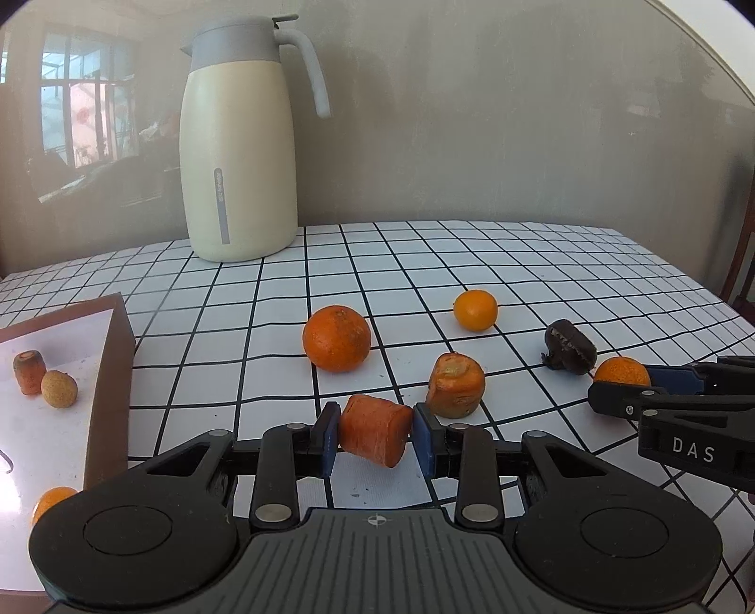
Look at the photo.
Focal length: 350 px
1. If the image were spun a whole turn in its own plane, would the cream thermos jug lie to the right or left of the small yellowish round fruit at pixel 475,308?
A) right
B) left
B) left
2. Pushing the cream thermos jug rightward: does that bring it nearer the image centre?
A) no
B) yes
B) yes
